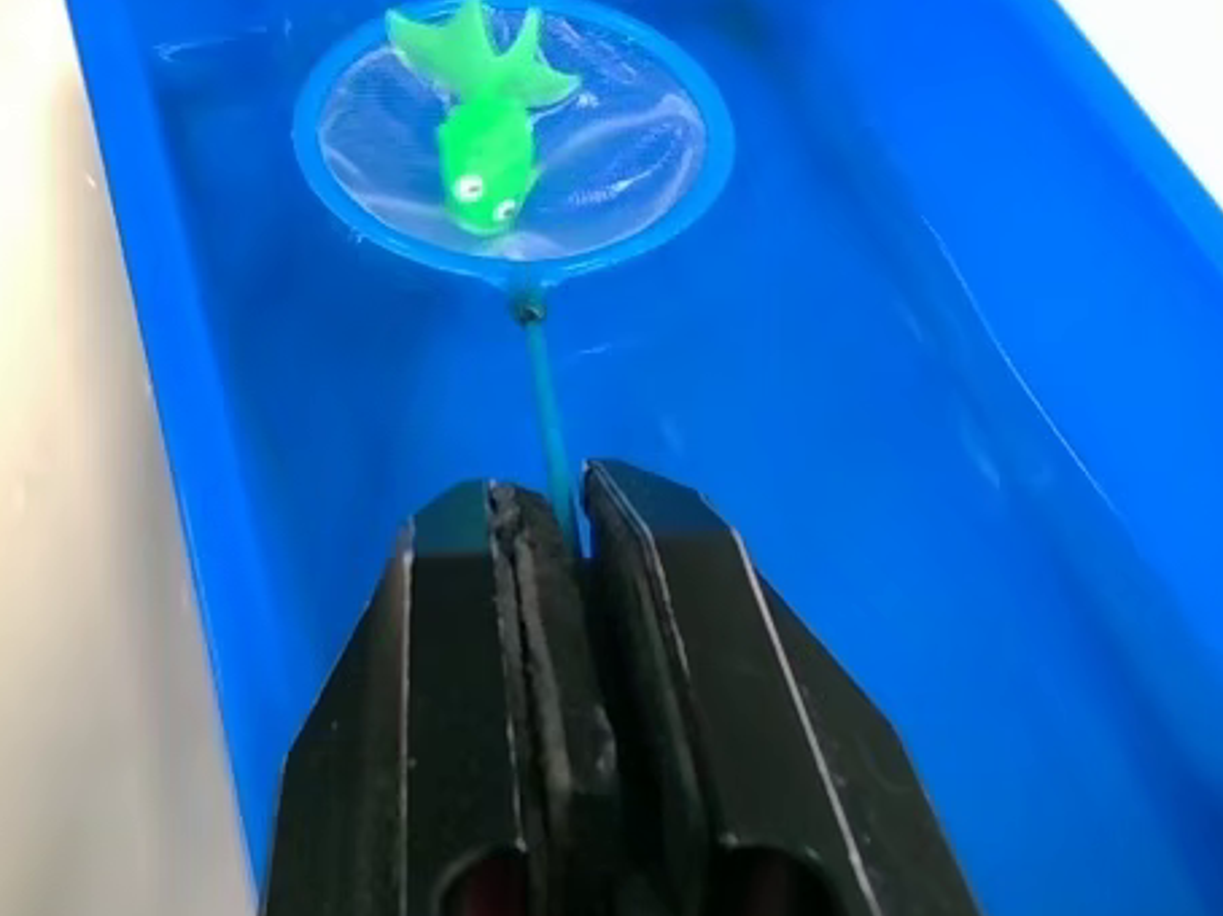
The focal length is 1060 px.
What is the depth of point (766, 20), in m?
0.274
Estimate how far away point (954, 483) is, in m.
0.219
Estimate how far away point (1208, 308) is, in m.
0.185
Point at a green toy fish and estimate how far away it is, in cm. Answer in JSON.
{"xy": [486, 138], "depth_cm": 17.8}
